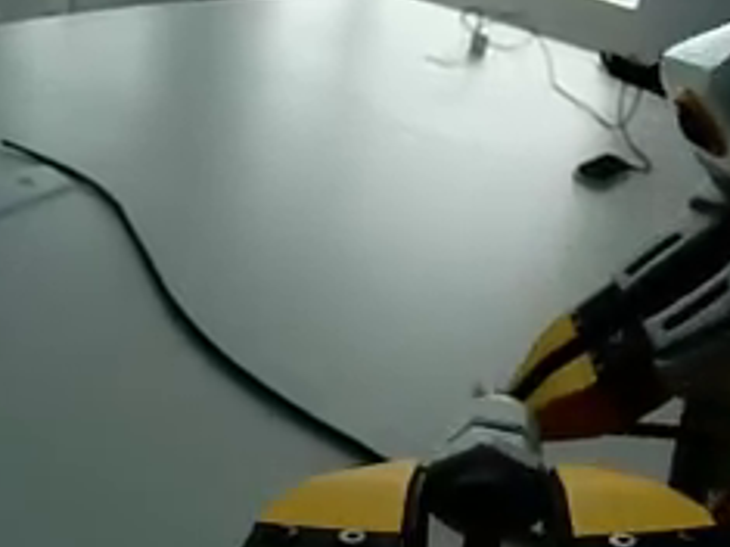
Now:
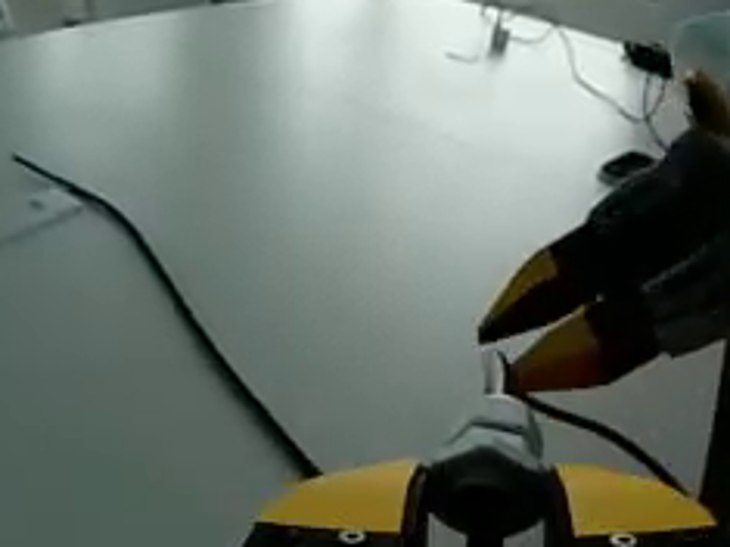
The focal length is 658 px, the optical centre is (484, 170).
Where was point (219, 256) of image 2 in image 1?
[203, 239]
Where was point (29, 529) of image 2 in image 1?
[14, 494]
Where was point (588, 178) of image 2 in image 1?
[563, 178]
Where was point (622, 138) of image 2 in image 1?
[598, 142]
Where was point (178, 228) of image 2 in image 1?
[163, 211]
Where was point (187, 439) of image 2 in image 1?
[172, 411]
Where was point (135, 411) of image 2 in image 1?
[120, 383]
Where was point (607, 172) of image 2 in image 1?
[583, 173]
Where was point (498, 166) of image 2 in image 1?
[476, 165]
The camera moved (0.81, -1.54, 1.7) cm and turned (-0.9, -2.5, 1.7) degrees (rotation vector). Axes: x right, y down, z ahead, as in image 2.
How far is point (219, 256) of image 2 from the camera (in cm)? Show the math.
Same point in image 1: (203, 239)
Lens distortion: too large to triangulate
Estimated depth ≈ 53.2 cm
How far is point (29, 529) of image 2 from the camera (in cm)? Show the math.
Same point in image 1: (14, 494)
Lens distortion: too large to triangulate
Estimated depth ≈ 24.6 cm
